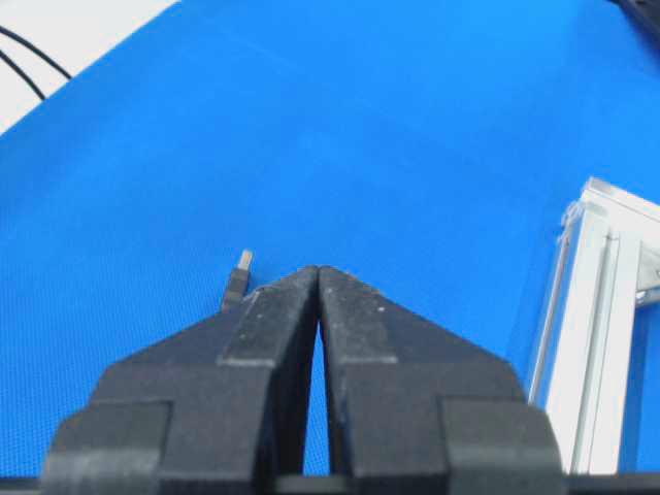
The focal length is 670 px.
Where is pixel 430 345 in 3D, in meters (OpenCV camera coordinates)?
(0.014, 0.012, 0.090)

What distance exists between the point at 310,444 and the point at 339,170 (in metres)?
0.145

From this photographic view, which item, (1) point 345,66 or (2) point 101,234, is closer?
(2) point 101,234

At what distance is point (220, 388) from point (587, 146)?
1.169ft

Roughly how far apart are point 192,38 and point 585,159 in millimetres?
229

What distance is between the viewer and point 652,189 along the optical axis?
0.369m

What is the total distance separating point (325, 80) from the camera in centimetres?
37.2

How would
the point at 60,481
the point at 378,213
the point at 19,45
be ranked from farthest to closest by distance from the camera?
the point at 19,45
the point at 378,213
the point at 60,481

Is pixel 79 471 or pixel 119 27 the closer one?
pixel 79 471

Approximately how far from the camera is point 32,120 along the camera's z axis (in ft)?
1.012

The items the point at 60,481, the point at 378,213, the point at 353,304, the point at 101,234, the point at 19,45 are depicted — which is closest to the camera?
the point at 60,481

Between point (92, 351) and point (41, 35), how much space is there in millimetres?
213

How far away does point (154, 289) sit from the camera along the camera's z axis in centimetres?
26.4

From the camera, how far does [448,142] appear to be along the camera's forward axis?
0.362 m

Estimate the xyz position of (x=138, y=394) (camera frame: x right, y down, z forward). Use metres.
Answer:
(-0.021, 0.015, 0.074)

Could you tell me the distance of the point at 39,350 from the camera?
9.37 inches

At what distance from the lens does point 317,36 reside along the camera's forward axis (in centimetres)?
39.2

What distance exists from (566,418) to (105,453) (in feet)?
0.707

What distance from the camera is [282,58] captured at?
0.376 meters

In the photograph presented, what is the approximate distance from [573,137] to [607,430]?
19.4cm

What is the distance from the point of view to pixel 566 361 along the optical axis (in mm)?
262

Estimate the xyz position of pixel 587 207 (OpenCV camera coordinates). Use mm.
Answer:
(122, -23, 313)

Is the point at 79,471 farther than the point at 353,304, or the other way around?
the point at 353,304
